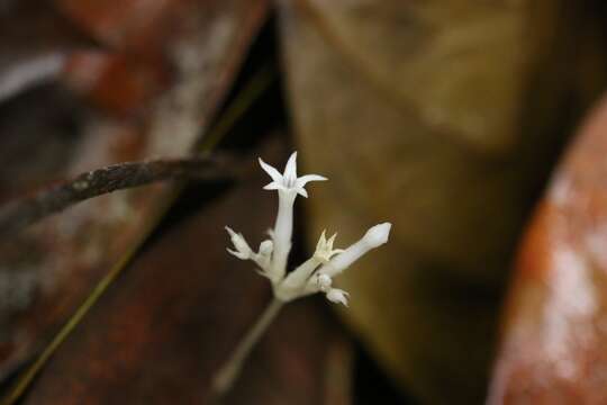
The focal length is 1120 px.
Point [478, 239] and the star-shaped white flower at pixel [289, 178]: distance?
A) 0.05 metres
B) 0.07 metres
Answer:
B
The star-shaped white flower at pixel [289, 178] or point [290, 331], which one's closer?
A) the star-shaped white flower at pixel [289, 178]
B) point [290, 331]
Answer:
A
From this vantage point, how far off is point [208, 65]?
A) 0.35 metres
B) 0.23 metres
Answer:
B
Camera-to-point [478, 239] range?
A) 0.11 metres
B) 0.02 metres
C) 0.05 metres
D) 0.23 metres
Answer:
D
Estimate the distance between the camera and point [65, 128].
A) 0.13 metres
B) 0.24 metres
Answer:
B
Please compute the straight-line distance between point [65, 128] and point [290, 331].
A) 0.07 metres
B) 0.12 metres
Answer:
A
